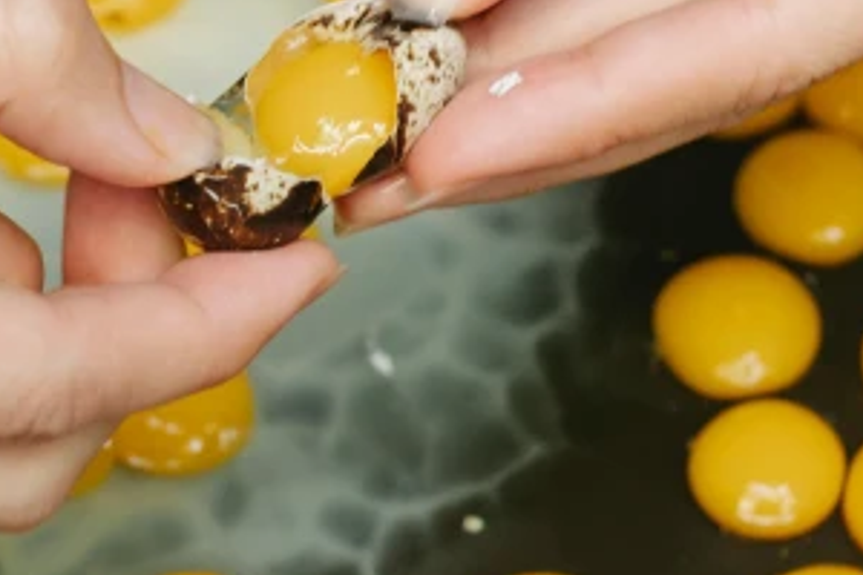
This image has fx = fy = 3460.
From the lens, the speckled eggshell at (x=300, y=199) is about 39.8 cm away.
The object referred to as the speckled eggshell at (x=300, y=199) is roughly 3.8 cm long.
